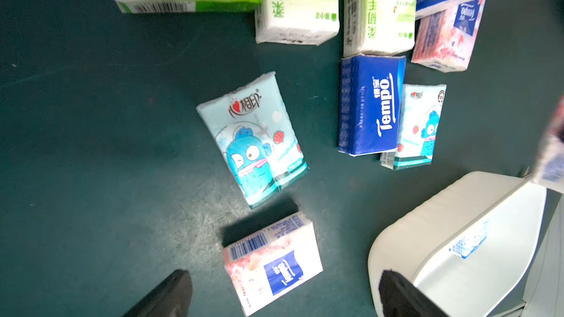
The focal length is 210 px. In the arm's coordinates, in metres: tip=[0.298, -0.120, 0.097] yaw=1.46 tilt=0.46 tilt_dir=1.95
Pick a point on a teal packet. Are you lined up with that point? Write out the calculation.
Teal packet: at (245, 118)
Where the gripper would land: (244, 206)
Gap right in the picture: about -0.002 m
Gap up in the picture: about 0.067 m
Picture right, in the arm's axes = (cos(yaw), sin(yaw)) = (cos(1.46), sin(1.46)) = (0.111, 0.994)
Picture up, in the arm's axes = (-sin(yaw), cos(yaw)) = (-0.994, 0.111)
Move = gap right * picture right + gap up * picture up = -0.002 * (0.111, 0.994) + 0.067 * (-0.994, 0.111) = (-0.067, 0.005) m
New position = tip + move = (0.298, -0.120) + (-0.067, 0.005) = (0.231, -0.115) m
Distance to move = sqrt((-0.067)^2 + 0.005^2) = 0.067 m
Lined up (within 0.02 m)? 0.067 >= 0.02, so no
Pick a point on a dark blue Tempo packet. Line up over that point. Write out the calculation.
Dark blue Tempo packet: at (373, 75)
Where the gripper would land: (244, 206)
Gap right in the picture: about 0.097 m
Gap up in the picture: about 0.095 m
Picture right, in the arm's axes = (cos(yaw), sin(yaw)) = (cos(1.46), sin(1.46)) = (0.111, 0.994)
Picture up, in the arm's axes = (-sin(yaw), cos(yaw)) = (-0.994, 0.111)
Move = gap right * picture right + gap up * picture up = 0.097 * (0.111, 0.994) + 0.095 * (-0.994, 0.111) = (-0.084, 0.107) m
New position = tip + move = (0.298, -0.120) + (-0.084, 0.107) = (0.214, -0.013) m
Distance to move = sqrt((-0.084)^2 + 0.107^2) = 0.136 m
Lined up before the move (within 0.02 m)? 0.136 >= 0.02, so no
